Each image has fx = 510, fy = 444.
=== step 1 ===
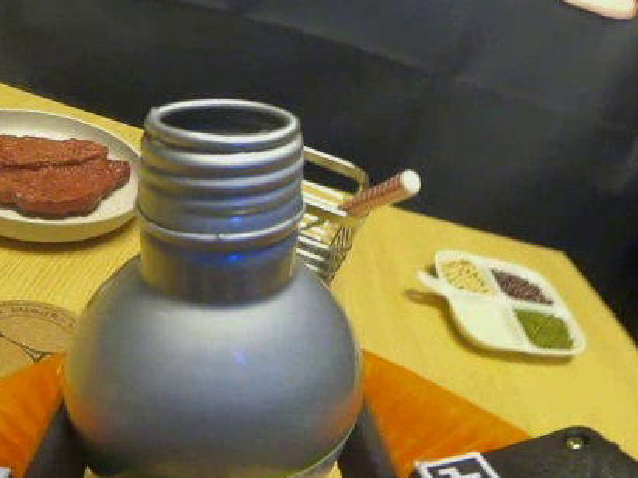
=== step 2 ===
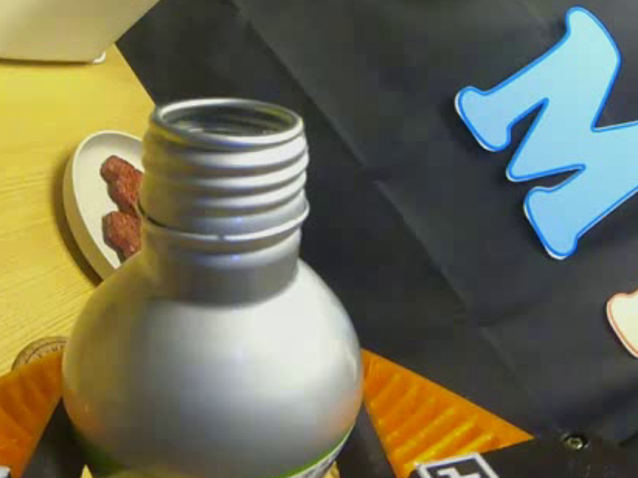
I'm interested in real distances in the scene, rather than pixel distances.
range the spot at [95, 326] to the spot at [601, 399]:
97 centimeters
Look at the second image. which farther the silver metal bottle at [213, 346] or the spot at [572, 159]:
the spot at [572, 159]
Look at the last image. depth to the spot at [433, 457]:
10 centimeters
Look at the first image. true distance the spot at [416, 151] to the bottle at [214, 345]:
67 centimeters
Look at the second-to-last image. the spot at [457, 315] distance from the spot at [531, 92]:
47 centimeters
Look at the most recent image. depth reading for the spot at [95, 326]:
9 centimeters
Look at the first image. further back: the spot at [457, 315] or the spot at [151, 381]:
the spot at [457, 315]
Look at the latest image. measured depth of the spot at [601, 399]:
79 centimeters
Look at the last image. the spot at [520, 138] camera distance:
68 centimeters
